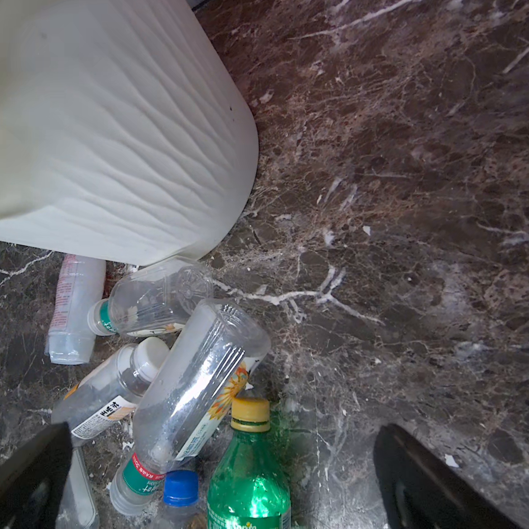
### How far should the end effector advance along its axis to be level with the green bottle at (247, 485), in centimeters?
6.7

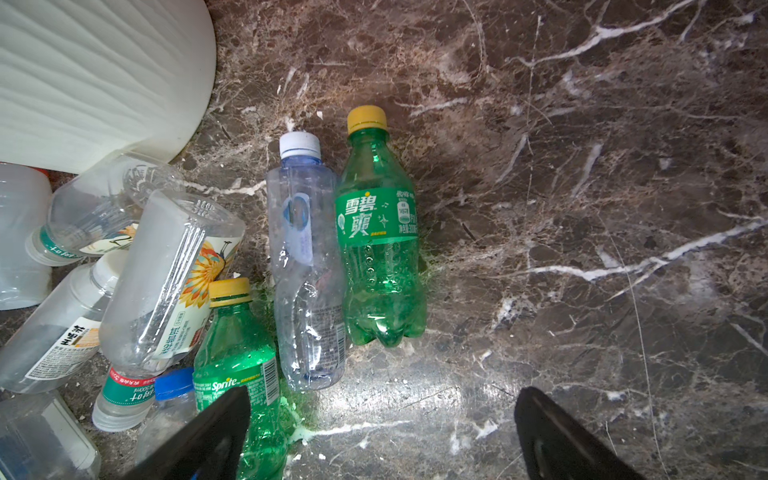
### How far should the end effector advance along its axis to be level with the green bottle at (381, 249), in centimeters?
9.6

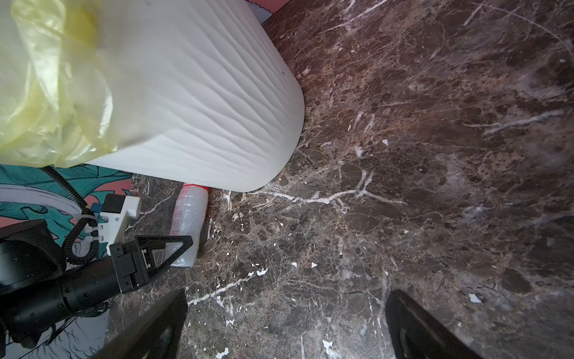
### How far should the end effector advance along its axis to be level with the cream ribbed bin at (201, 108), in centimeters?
12.5

